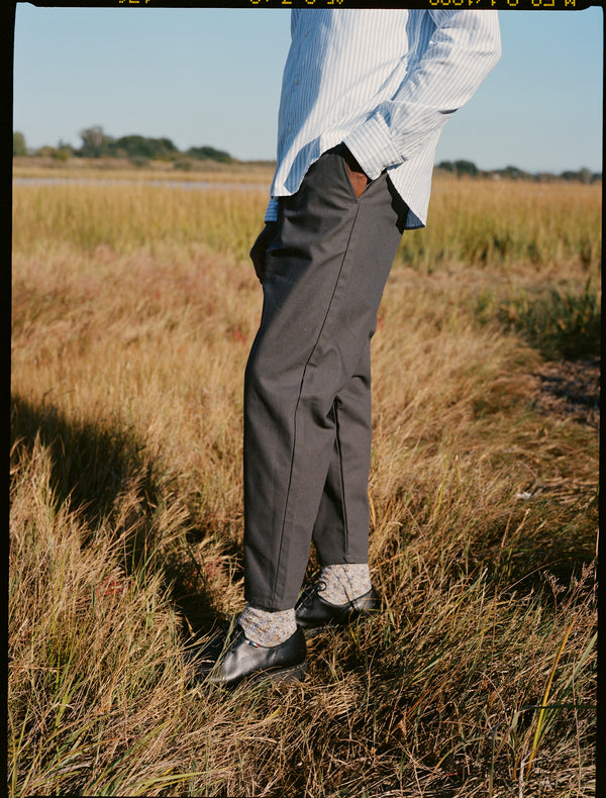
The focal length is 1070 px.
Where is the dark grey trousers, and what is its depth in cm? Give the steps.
Pixel: (316, 378)
Edges: (284, 608), (340, 152)
Span in the image = √((340 - 284)² + (608 - 152)²) = 459 px
Actual span ≈ 84.2 cm
Depth = focal length × actual span / span in the image = 1070 × 84.2 / 459 = 196.3 cm
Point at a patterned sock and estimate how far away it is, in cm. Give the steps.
Pixel: (268, 625)
Edges: (237, 621), (296, 628)
Span in the image = √((296 - 237)² + (628 - 621)²) = 59 px
Actual span ≈ 11.2 cm
Depth = focal length × actual span / span in the image = 1070 × 11.2 / 59 = 203.1 cm
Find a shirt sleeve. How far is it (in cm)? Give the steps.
Pixel: (428, 89)
Edges: (364, 170), (495, 12)
Span in the image = √((495 - 364)² + (170 - 12)²) = 205 px
Actual span ≈ 35.5 cm
Depth = focal length × actual span / span in the image = 1070 × 35.5 / 205 = 185.3 cm
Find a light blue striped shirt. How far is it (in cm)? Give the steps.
Pixel: (378, 92)
Edges: (277, 159), (497, 19)
Span in the image = √((497 - 277)² + (159 - 19)²) = 261 px
Actual span ≈ 46.7 cm
Depth = focal length × actual span / span in the image = 1070 × 46.7 / 261 = 191.5 cm
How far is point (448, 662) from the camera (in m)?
1.983
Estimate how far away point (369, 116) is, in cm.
190.9
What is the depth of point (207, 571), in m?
2.373
